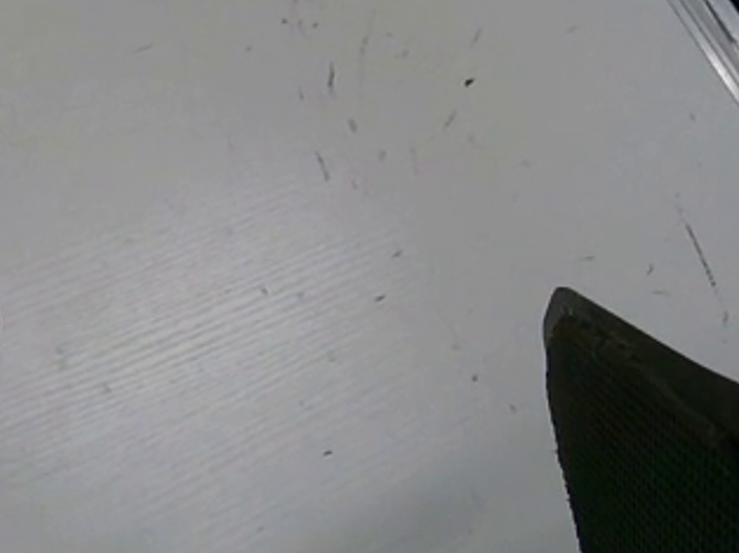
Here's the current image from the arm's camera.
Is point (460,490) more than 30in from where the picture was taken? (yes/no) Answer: no
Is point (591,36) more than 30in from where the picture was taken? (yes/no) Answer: no
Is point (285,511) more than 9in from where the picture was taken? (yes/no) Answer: yes
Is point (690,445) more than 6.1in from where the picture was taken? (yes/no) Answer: no
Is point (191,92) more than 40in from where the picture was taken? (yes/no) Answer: no
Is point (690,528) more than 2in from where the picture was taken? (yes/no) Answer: yes
